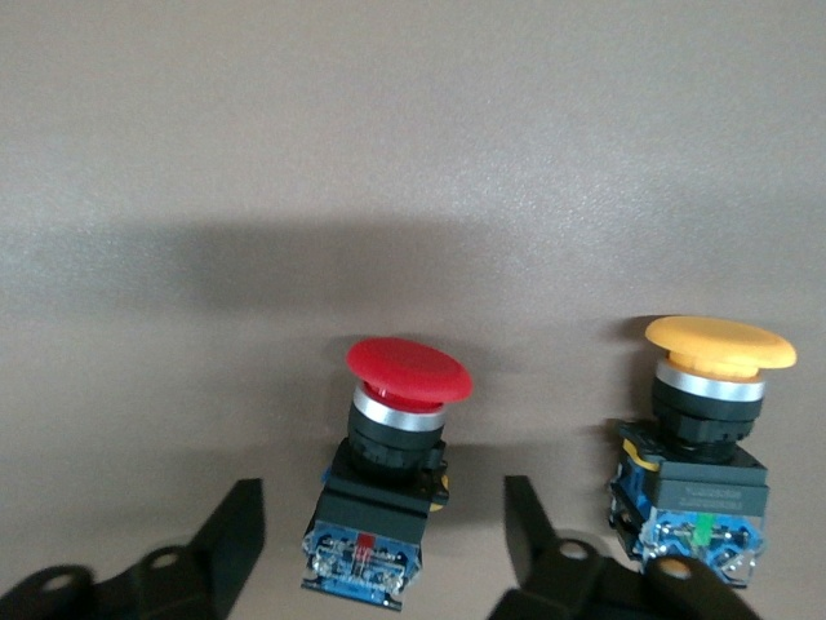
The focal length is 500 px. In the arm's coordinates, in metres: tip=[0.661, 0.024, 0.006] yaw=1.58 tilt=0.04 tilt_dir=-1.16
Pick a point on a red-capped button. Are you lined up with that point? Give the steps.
Red-capped button: pixel (387, 481)
Going straight down, the gripper lands at: (383, 493)
Offset right in the image ≈ 0.003 m
Offset up in the image ≈ 0.011 m
Image right, in the arm's axes = (cos(yaw), sin(yaw)) = (cos(1.58), sin(1.58)) = (-0.009, 1.000)
Image up, in the arm's axes = (-sin(yaw), cos(yaw)) = (-1.000, -0.009)
Move = offset right * image right + offset up * image up = 0.003 * (-0.009, 1.000) + 0.011 * (-1.000, -0.009) = (-0.011, 0.003) m
Target = tip + move = (0.661, 0.024) + (-0.011, 0.003) = (0.650, 0.027) m
Distance to move = sqrt((-0.011)^2 + 0.003^2) = 0.011 m
Lined up (within 0.02 m)? 0.011 < 0.02, so yes
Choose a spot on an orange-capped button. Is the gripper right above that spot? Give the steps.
Orange-capped button: pixel (700, 439)
Going straight down, the gripper lands at: (383, 493)
Offset right in the image ≈ 0.094 m
Offset up in the image ≈ 0.024 m
Image right, in the arm's axes = (cos(yaw), sin(yaw)) = (cos(1.58), sin(1.58)) = (-0.009, 1.000)
Image up, in the arm's axes = (-sin(yaw), cos(yaw)) = (-1.000, -0.009)
Move = offset right * image right + offset up * image up = 0.094 * (-0.009, 1.000) + 0.024 * (-1.000, -0.009) = (-0.025, 0.094) m
Target = tip + move = (0.661, 0.024) + (-0.025, 0.094) = (0.636, 0.118) m
Distance to move = sqrt((-0.025)^2 + 0.094^2) = 0.097 m
Lined up (within 0.02 m)? 0.097 >= 0.02, so no
